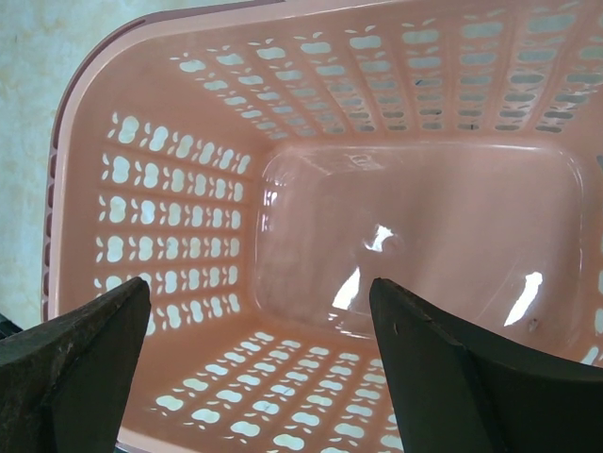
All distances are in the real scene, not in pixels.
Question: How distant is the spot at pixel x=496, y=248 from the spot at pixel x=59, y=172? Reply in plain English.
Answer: distance from the spot at pixel x=59, y=172 to the spot at pixel x=496, y=248 is roughly 272mm

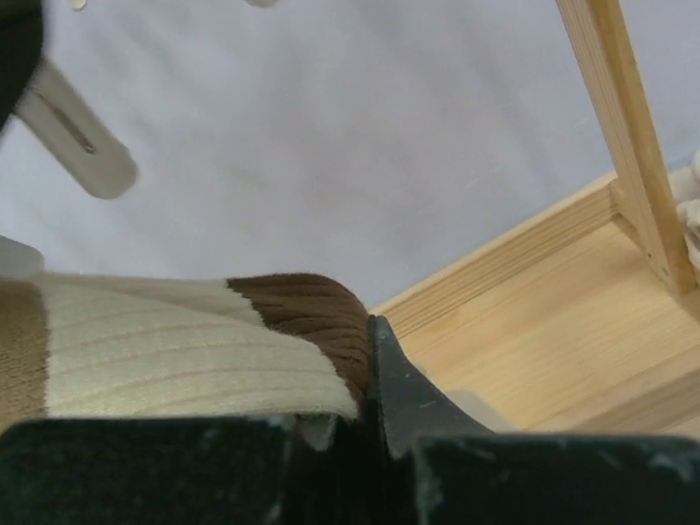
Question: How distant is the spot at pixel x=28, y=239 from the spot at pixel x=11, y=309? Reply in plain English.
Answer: distance from the spot at pixel x=11, y=309 to the spot at pixel x=28, y=239 is roughly 589mm

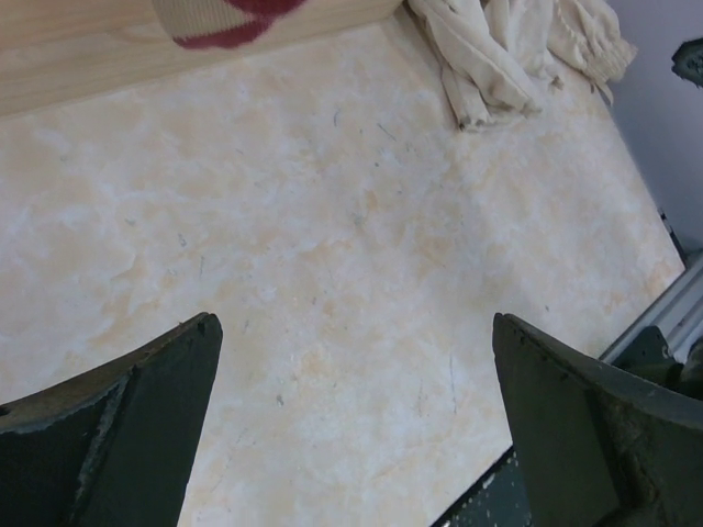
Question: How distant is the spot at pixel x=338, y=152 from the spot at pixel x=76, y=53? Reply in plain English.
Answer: distance from the spot at pixel x=76, y=53 to the spot at pixel x=338, y=152 is roughly 218mm

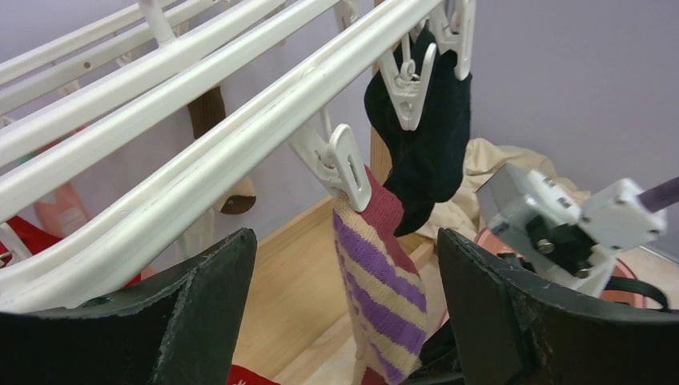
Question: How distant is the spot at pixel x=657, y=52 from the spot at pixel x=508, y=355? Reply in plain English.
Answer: distance from the spot at pixel x=508, y=355 to the spot at pixel x=657, y=52 is roughly 735mm

